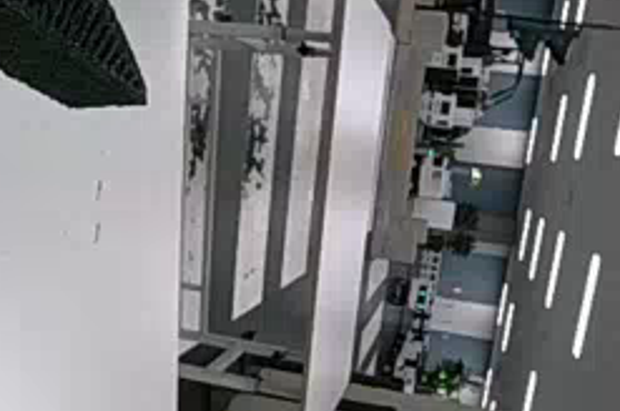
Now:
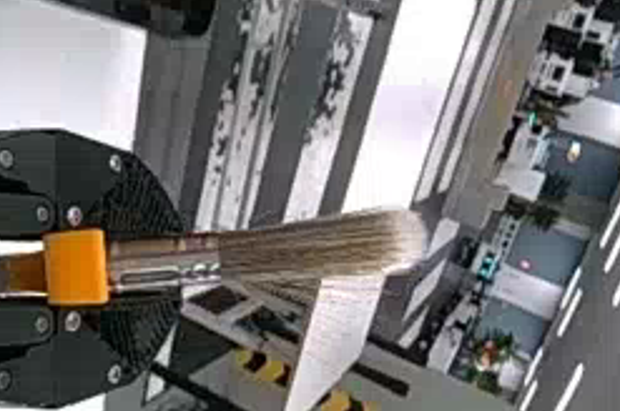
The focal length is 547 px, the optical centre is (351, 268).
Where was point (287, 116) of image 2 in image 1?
[222, 175]
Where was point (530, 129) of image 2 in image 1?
[432, 162]
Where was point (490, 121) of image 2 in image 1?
[396, 161]
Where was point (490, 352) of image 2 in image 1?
[445, 382]
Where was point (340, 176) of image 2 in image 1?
[277, 227]
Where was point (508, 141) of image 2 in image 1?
[415, 178]
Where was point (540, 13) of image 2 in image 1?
[419, 57]
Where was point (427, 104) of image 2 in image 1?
[370, 119]
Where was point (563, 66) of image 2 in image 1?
[448, 101]
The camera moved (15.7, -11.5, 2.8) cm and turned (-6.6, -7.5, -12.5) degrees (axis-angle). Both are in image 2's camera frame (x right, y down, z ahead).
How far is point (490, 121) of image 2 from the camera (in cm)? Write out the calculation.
Match in image 1: (396, 161)
Lens distortion: small
Without the rotation = (396, 161) rotated by (6.6, 7.5, 12.5) degrees = (502, 112)
Disparity in x = 502 − 490 = 12 px
Pixels from centre = 502 − 351 = 151 px
Depth = (focal length × move right − pixels from centre × move ahead) / disparity = (547 × 15.7 − 151 × 2.8) / 12 = (8587.9 − 422.8) / 12 = 8165.1 / 12 = 680.4 cm
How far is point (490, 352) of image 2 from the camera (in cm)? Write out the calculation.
Match in image 1: (445, 382)
Lens distortion: small
Without the rotation = (445, 382) rotated by (6.6, 7.5, 12.5) degrees = (497, 346)
Disparity in x = 497 − 490 = 7 px, too small to triangulate
Estimated depth ≈ 1157.0 cm
